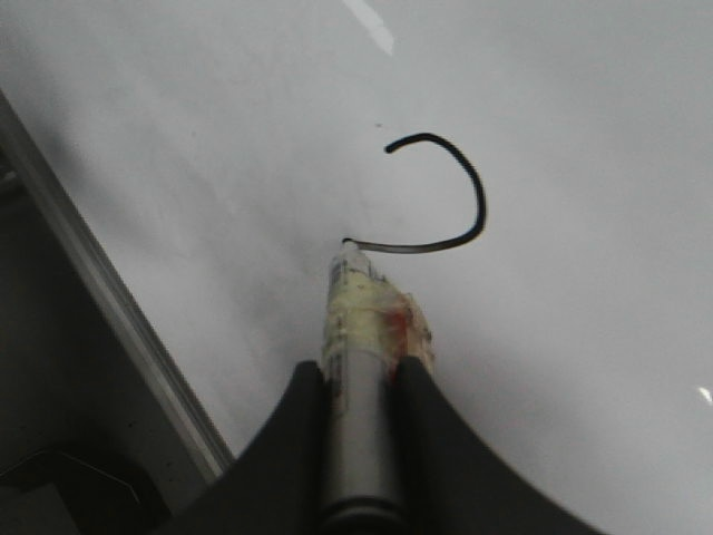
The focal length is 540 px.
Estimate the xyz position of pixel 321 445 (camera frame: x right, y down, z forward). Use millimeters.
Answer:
(-6, 30, 88)

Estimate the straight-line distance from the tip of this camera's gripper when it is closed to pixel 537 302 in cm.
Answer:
8.9

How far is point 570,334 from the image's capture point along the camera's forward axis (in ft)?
0.59

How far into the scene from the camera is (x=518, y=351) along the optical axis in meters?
0.19

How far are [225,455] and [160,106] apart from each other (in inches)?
6.01

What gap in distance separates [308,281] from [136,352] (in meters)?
0.10

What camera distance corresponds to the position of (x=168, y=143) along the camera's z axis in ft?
0.77

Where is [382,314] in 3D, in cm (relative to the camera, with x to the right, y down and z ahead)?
(0.5, 1.3, 12.1)

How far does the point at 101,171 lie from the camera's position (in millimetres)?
253

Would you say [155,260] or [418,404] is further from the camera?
[155,260]

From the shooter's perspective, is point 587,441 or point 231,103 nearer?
point 587,441

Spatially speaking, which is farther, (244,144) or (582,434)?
(244,144)

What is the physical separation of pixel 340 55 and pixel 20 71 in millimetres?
181

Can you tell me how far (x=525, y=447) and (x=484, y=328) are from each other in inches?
1.67

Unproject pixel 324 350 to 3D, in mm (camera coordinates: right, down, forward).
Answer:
(-7, 19, 110)

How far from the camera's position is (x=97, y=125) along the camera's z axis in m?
0.25

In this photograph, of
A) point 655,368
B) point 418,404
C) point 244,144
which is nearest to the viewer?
point 418,404

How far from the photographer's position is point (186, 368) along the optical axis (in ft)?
0.79

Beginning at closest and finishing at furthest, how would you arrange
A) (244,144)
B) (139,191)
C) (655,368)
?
(655,368), (244,144), (139,191)

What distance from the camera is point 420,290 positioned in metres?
0.20

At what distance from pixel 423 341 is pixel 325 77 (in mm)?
104

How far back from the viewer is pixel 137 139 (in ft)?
0.79

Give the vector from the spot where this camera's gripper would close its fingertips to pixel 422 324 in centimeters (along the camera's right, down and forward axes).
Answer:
(2.1, -0.8, 7.4)

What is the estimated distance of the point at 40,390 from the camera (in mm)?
1094

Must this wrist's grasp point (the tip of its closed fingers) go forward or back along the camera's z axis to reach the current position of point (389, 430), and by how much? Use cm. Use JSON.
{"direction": "back", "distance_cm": 2.7}

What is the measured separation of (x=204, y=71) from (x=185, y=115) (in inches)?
0.77

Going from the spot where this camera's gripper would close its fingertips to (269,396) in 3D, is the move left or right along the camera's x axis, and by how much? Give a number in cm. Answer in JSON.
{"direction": "left", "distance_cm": 3.8}
